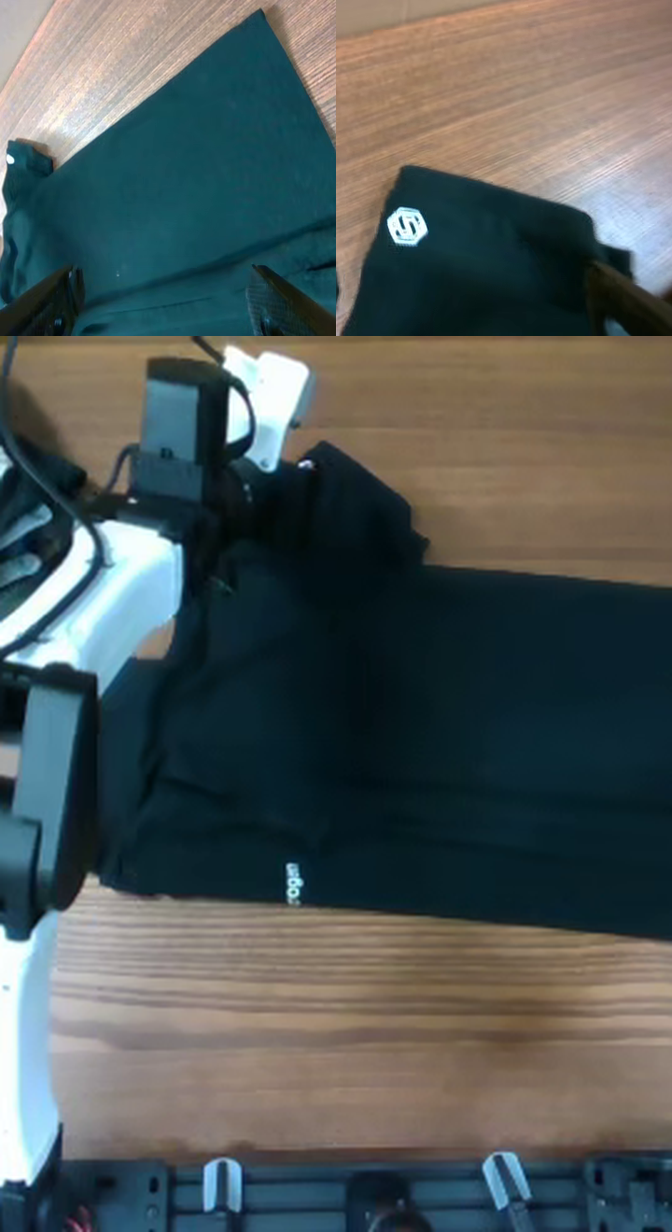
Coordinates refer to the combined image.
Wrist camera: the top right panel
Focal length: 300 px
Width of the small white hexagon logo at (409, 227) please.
About 1.8 cm
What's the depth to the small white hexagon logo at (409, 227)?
About 15.6 cm
